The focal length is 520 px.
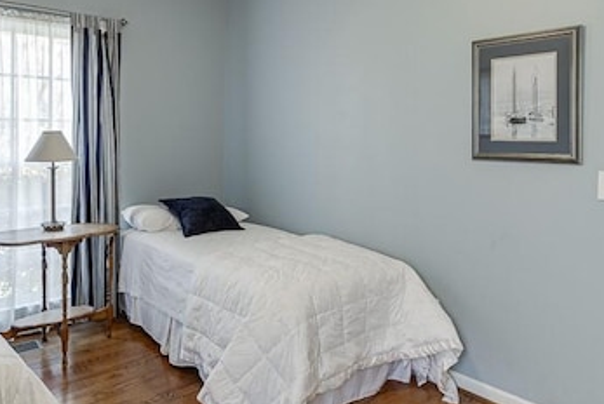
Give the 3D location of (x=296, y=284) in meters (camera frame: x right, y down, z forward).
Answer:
(-0.03, 0.38, 2.57)

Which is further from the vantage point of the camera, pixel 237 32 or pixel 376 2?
pixel 237 32

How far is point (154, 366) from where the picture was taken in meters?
3.13

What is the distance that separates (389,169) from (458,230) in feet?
1.81

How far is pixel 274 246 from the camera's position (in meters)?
3.20

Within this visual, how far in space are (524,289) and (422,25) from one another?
148cm

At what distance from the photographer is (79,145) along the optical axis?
3499 mm

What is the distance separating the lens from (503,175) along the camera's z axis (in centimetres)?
264

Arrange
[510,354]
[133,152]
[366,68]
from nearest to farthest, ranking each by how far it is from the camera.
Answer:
[510,354]
[366,68]
[133,152]

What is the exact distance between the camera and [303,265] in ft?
9.21

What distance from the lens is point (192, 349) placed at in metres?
2.87

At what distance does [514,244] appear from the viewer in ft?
8.66

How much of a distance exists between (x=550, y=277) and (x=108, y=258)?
8.82 ft

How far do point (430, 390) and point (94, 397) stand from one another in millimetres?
1737

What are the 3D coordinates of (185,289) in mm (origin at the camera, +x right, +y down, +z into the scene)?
(-664, 487, 3020)

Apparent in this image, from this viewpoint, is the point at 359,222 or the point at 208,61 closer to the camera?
the point at 359,222

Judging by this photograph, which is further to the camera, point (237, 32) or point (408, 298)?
point (237, 32)

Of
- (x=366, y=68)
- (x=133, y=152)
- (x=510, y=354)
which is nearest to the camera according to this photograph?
(x=510, y=354)

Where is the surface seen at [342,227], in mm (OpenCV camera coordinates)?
(257, 155, 3505)

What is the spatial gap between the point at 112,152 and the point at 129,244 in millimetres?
660

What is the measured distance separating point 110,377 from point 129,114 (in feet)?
5.91

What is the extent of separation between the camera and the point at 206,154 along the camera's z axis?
4.32 m

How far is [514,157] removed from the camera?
257cm
